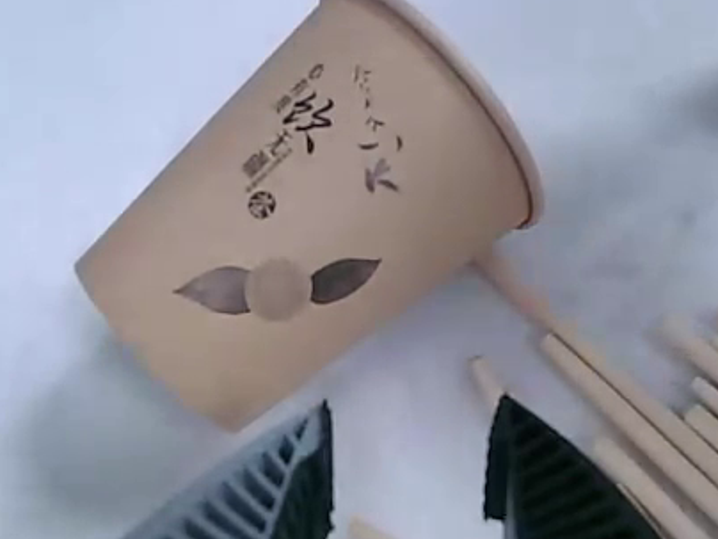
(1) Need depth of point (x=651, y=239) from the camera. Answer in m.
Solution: 0.184
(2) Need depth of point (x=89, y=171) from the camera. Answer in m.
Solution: 0.217
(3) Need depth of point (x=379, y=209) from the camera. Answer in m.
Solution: 0.143
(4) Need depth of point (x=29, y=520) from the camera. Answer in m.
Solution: 0.175
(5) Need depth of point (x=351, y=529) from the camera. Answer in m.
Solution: 0.161
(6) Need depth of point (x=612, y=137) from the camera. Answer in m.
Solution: 0.198
